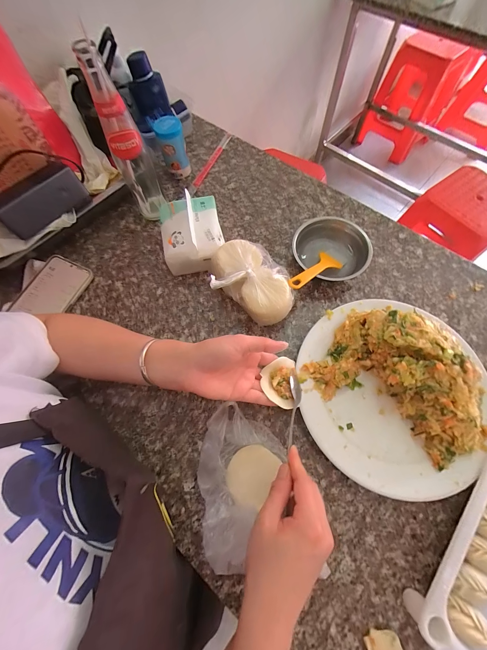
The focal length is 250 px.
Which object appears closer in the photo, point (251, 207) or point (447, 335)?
point (447, 335)

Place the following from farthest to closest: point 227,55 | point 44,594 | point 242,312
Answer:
point 227,55 > point 242,312 > point 44,594

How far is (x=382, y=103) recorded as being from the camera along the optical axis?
59.60 inches

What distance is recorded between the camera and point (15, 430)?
199 mm

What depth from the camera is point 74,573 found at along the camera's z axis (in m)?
0.176

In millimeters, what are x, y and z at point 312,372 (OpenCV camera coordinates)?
(93, 63, 332)

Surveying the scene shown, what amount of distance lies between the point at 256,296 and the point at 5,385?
27.3cm

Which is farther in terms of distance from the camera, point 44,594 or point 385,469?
point 385,469

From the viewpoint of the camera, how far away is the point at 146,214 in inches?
18.51

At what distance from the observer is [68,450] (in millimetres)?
224

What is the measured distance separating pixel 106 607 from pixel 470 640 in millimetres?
318

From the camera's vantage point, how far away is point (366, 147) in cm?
159.9

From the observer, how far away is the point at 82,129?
0.437 meters

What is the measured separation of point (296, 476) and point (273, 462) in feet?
0.230

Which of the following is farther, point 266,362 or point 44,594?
point 266,362

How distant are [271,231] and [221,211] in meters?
0.108

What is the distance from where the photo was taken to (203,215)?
0.397 m

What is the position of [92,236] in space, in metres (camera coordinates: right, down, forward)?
(-0.288, -0.169, 0.470)

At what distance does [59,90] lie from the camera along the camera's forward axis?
0.468m

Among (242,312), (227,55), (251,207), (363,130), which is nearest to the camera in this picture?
(242,312)

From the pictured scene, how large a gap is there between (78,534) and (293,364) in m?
0.267

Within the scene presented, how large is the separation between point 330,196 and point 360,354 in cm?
32.5

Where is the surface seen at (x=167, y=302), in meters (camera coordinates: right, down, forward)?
(-0.126, -0.038, 0.408)
